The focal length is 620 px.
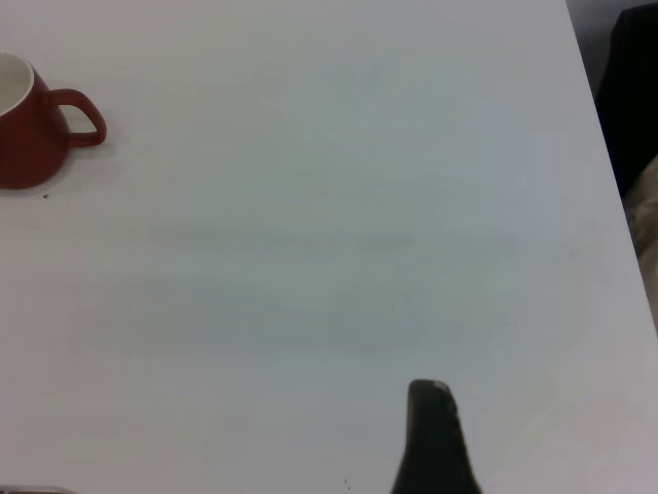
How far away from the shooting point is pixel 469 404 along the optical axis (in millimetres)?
469

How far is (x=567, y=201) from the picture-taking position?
1.838 feet

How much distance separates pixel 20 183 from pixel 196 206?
14.8cm

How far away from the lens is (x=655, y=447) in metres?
0.46

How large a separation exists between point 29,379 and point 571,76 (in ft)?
1.85

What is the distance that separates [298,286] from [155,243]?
0.417ft

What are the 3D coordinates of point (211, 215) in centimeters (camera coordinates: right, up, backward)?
(-9.7, 3.2, -54.3)

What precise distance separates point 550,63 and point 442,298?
0.974 feet

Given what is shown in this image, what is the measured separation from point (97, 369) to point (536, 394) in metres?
0.33

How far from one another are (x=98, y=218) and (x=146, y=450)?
0.20 metres

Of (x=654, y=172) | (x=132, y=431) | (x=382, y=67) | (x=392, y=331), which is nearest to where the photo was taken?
(x=132, y=431)

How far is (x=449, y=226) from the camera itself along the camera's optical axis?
0.54 meters

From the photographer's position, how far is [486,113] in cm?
60.7

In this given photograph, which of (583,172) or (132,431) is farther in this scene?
(583,172)

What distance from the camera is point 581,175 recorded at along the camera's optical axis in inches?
22.63

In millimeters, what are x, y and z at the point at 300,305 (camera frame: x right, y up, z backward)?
(-18, -43, -505)

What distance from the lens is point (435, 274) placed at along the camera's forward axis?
0.52 m

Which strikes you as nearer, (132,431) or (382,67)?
(132,431)

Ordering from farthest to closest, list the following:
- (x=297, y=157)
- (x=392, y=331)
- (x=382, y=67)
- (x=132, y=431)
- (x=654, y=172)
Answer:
(x=654, y=172), (x=382, y=67), (x=297, y=157), (x=392, y=331), (x=132, y=431)

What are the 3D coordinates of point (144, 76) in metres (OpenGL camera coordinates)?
(-0.175, 0.172, -0.618)

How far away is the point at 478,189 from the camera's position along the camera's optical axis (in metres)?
0.56

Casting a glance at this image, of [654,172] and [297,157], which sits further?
[654,172]

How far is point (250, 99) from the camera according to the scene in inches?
23.94
